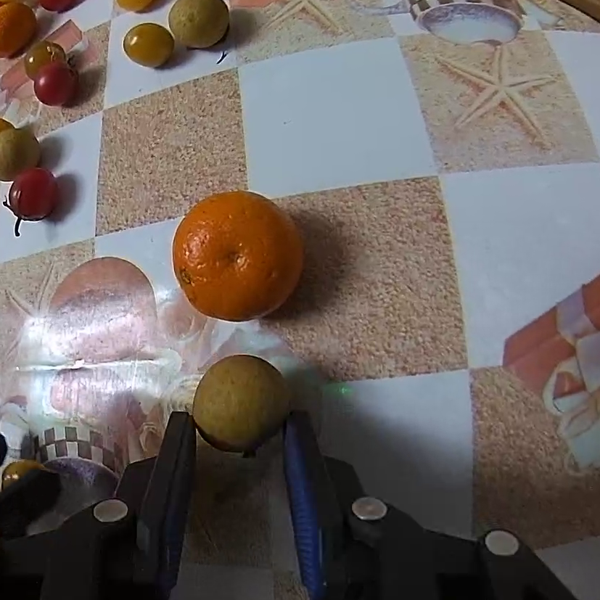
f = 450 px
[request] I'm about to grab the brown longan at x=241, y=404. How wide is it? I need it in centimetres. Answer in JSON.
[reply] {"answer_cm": 2.5}
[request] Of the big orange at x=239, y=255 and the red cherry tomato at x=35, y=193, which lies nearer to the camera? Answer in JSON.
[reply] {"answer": "big orange"}
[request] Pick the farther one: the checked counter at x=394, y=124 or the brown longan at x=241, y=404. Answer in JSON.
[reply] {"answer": "checked counter"}
